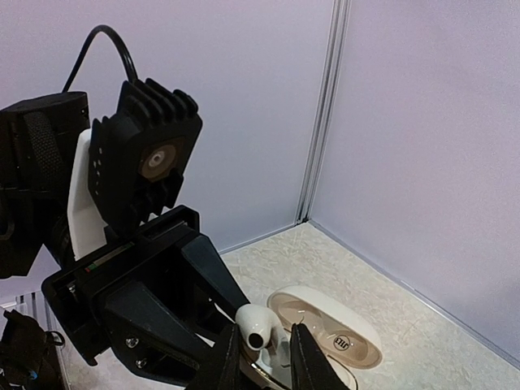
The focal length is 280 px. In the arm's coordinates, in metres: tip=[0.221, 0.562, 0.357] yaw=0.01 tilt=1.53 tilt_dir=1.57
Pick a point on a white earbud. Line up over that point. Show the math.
White earbud: at (258, 323)
Going straight down, the gripper lands at: (264, 336)
Offset right in the picture ≈ -0.002 m
Offset up in the picture ≈ 0.002 m
Picture right, in the arm's axes = (cos(yaw), sin(yaw)) = (cos(0.01), sin(0.01)) = (1.000, 0.010)
Picture up, in the arm's axes = (-sin(yaw), cos(yaw)) = (-0.010, 1.000)
Move = offset right · picture right + offset up · picture up = -0.002 · (1.000, 0.010) + 0.002 · (-0.010, 1.000) = (-0.002, 0.002) m
New position = tip + move = (0.221, 0.562) + (-0.002, 0.002) = (0.219, 0.564) m
Length of the move = √((-0.002)² + 0.002²) = 0.003 m
Lined up already (within 0.02 m)? 0.003 < 0.02, so yes
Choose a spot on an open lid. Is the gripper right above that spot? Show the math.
Open lid: at (337, 329)
Going straight down, the gripper lands at: (264, 336)
Offset right in the picture ≈ 0.030 m
Offset up in the picture ≈ 0.004 m
Picture right, in the arm's axes = (cos(yaw), sin(yaw)) = (cos(0.01), sin(0.01)) = (1.000, 0.010)
Picture up, in the arm's axes = (-sin(yaw), cos(yaw)) = (-0.010, 1.000)
Move = offset right · picture right + offset up · picture up = 0.030 · (1.000, 0.010) + 0.004 · (-0.010, 1.000) = (0.030, 0.004) m
New position = tip + move = (0.221, 0.562) + (0.030, 0.004) = (0.251, 0.566) m
Length of the move = √(0.030² + 0.004²) = 0.030 m
Lined up (within 0.02 m)? 0.030 ≥ 0.02, so no
